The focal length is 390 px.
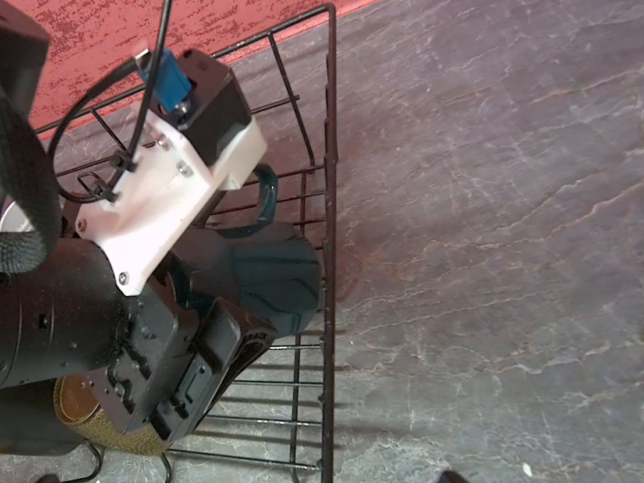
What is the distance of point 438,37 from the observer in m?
0.419

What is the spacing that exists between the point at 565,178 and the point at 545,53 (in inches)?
4.50

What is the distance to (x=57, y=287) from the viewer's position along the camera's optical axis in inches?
5.06

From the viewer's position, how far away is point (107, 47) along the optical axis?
1.675ft

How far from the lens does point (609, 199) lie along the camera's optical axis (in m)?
0.304

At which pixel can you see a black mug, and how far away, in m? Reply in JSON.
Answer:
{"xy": [3, 426], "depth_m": 0.229}

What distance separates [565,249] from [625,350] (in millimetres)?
66

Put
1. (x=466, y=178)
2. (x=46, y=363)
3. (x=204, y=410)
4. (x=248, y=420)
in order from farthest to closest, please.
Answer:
(x=466, y=178) > (x=248, y=420) > (x=204, y=410) > (x=46, y=363)

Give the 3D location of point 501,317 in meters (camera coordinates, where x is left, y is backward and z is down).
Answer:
(-0.115, -0.286, 0.048)

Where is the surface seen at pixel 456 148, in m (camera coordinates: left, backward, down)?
(-0.105, -0.357, -0.069)

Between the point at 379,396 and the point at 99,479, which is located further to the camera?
the point at 99,479

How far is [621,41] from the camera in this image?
359 millimetres

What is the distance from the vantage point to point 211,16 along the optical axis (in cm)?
49.3

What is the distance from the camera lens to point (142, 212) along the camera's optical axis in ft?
0.523

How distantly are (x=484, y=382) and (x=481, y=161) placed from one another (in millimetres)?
161

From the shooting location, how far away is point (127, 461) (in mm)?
303

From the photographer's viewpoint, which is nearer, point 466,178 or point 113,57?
point 466,178

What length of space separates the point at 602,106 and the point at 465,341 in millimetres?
192
